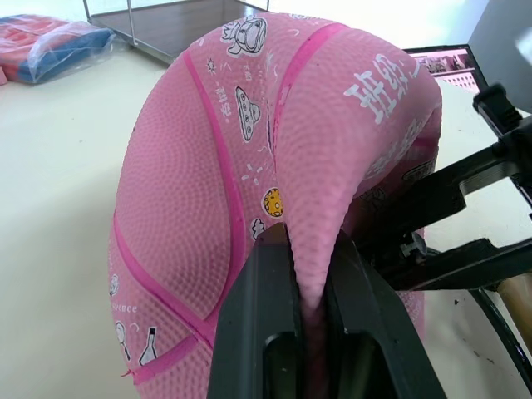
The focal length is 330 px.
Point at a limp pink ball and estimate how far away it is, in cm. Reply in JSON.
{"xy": [250, 150], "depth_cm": 11.1}
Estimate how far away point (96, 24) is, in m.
0.460
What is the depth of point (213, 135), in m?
0.116
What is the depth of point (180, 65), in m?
0.126
